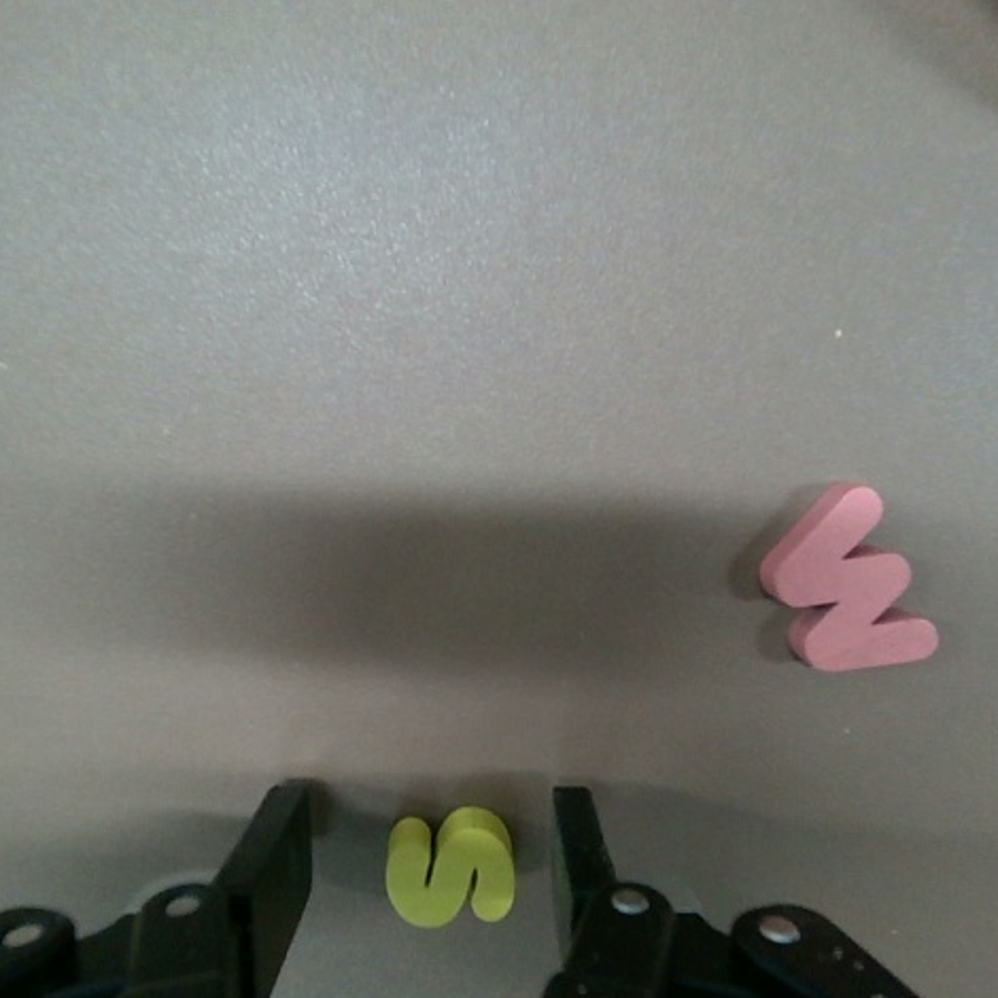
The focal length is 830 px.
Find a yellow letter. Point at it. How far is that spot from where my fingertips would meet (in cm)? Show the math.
Where the fingertips would meet: pixel (428, 830), depth ≈ 16.4 cm
Yellow letter: pixel (476, 839), depth ≈ 15.3 cm
Ahead = object depth − fingertip depth = 15.3 − 16.4 = -1.1 cm
Right of the fingertips ≈ 1.0 cm
Down from the fingertips ≈ -0.3 cm
Distance = √(ahead² + right² + down²) = √((-1.1)² + 1.0² + (-0.3)²) = 1.5 cm
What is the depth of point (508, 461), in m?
0.150
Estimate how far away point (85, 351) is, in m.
0.143
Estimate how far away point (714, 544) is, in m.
0.154
